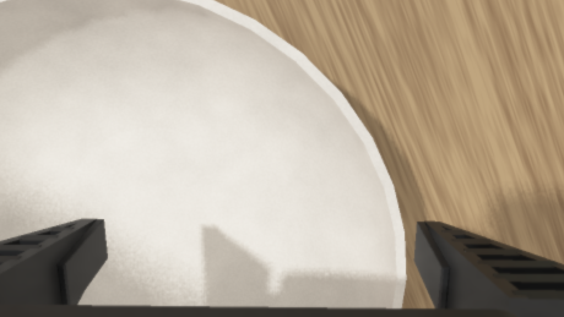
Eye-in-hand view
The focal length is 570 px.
The scene depth at the bowl @ (142, 148) is 22.6 centimetres.
Pixel (492, 192) has a depth from the camera of 22.7 centimetres.
Pixel (123, 119) and the bowl @ (142, 148) sit about 1.4 centimetres from each other.
